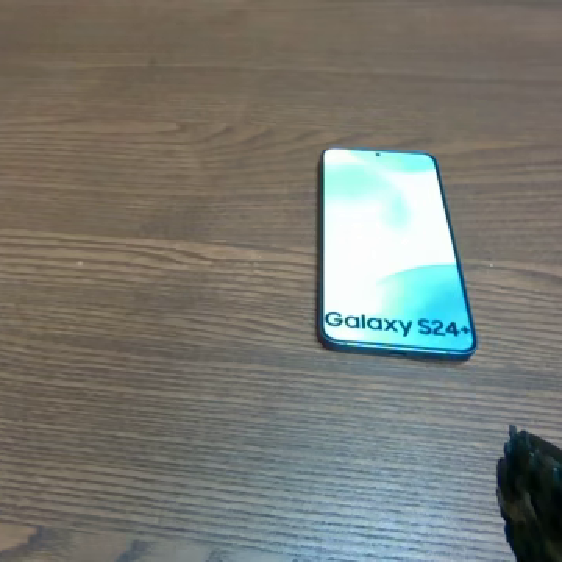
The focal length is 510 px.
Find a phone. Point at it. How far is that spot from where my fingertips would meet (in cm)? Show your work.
Where the fingertips would meet: pixel (222, 461), depth ≈ 9.5 cm
Phone: pixel (394, 303), depth ≈ 25.6 cm
Ahead = object depth - fingertip depth = 25.6 - 9.5 = 16.1 cm
Right of the fingertips ≈ 8.5 cm
Down from the fingertips ≈ -2.3 cm
Distance = sqrt(ahead^2 + right^2 + down^2) = sqrt(16.1^2 + 8.5^2 + (-2.3)^2) = 18.4 cm
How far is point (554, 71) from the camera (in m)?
0.42
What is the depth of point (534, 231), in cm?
30.0
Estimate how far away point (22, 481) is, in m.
0.21
